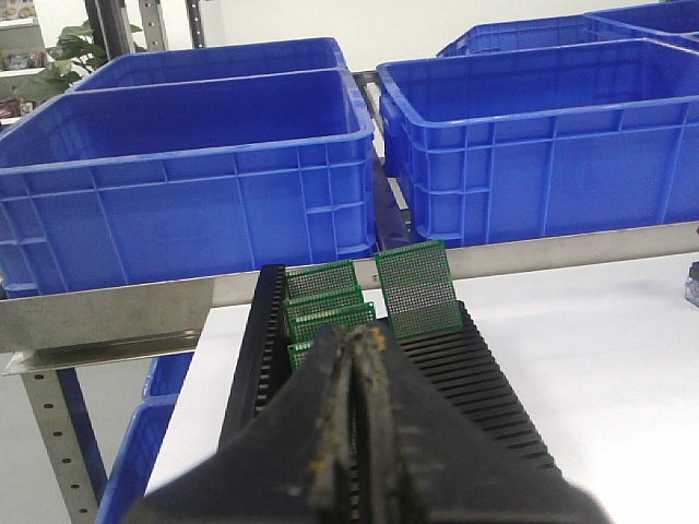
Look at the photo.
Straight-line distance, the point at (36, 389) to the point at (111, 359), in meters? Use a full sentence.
Between the point at (36, 389) and the point at (111, 359), the distance is 0.222 metres.
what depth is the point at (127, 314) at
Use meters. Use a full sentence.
Measured from the camera, the point at (127, 314) is 0.603 metres away.
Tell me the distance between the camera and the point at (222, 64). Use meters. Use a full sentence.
Judging by eye, the point at (222, 64) is 1.065 metres from the camera.
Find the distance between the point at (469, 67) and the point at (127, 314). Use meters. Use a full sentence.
The point at (469, 67) and the point at (127, 314) sit about 0.587 metres from each other.
